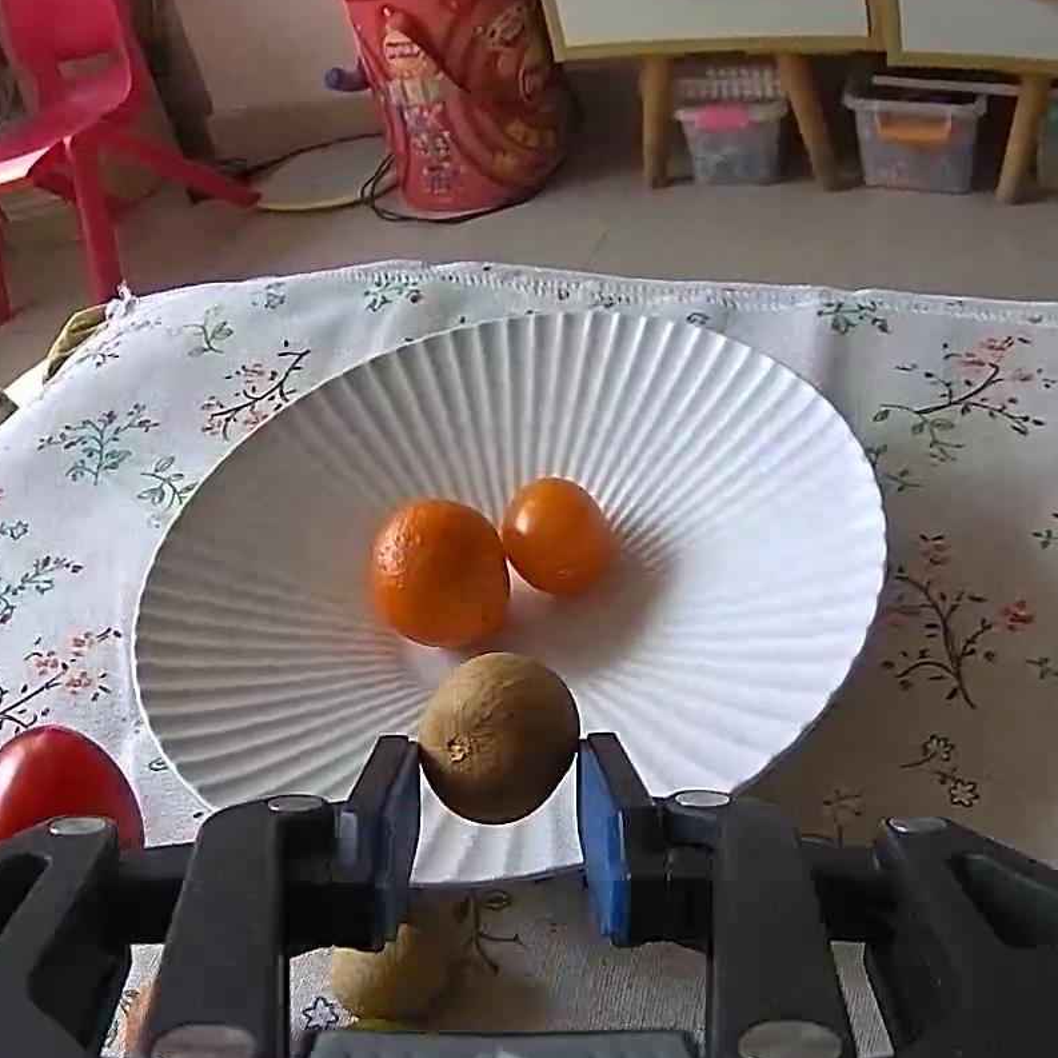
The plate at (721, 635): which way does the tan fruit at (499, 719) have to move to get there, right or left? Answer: right
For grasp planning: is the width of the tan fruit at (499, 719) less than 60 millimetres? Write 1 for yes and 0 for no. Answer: 1
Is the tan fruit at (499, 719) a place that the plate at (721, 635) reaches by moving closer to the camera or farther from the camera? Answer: closer
